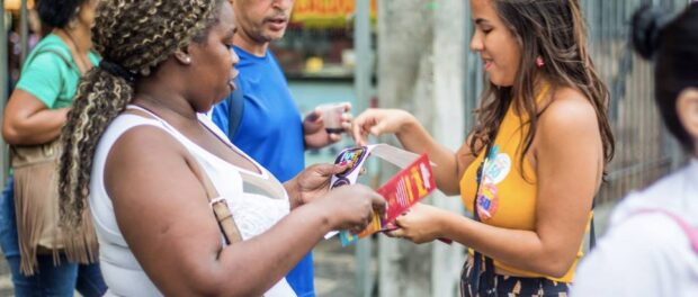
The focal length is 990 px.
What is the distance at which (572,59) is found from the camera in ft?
9.73

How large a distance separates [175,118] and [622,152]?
711 centimetres

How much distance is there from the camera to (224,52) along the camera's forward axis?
2.34m

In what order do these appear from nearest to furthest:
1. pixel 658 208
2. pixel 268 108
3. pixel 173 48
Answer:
pixel 658 208 < pixel 173 48 < pixel 268 108

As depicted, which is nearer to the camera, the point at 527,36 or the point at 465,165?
the point at 527,36

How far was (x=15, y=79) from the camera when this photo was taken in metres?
5.72

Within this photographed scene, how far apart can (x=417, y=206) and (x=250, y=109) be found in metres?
0.77

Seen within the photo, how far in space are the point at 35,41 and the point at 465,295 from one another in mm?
4225

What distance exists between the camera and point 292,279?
3393mm

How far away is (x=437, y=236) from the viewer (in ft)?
9.62

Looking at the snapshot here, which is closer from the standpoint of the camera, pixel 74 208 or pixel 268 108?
pixel 74 208

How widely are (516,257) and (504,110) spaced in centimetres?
54

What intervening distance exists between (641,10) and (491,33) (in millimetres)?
948

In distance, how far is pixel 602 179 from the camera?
312 centimetres

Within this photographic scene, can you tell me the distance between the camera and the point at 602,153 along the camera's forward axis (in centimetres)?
297

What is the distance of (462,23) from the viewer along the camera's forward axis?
213 inches

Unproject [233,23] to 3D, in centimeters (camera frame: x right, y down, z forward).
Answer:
(-28, -31, 240)

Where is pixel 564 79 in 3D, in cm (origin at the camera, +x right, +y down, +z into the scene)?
(64, -20, 290)

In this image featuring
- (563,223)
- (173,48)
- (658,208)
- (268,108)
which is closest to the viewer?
(658,208)

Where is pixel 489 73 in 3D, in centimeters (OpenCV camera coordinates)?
(44, -24, 311)

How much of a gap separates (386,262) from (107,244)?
10.7ft

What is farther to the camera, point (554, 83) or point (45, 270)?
point (45, 270)

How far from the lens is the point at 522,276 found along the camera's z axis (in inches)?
116
